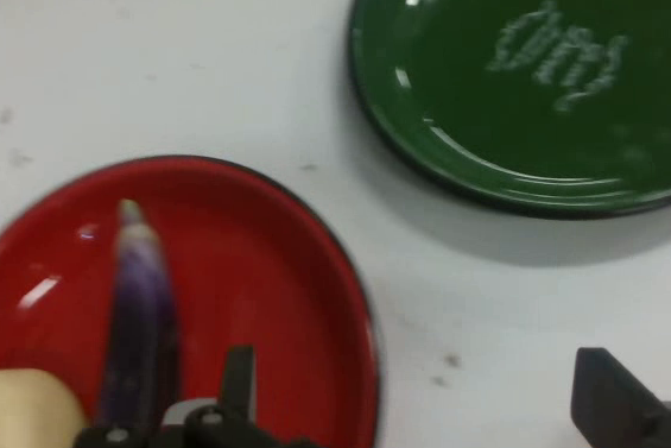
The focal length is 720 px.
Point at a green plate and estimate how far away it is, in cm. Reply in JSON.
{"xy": [511, 71], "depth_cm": 37.4}
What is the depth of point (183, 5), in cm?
46.0
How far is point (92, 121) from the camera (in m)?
0.444
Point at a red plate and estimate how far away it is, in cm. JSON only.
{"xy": [263, 276], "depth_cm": 36.9}
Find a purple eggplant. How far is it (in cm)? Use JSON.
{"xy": [141, 374], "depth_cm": 33.9}
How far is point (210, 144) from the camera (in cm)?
41.4
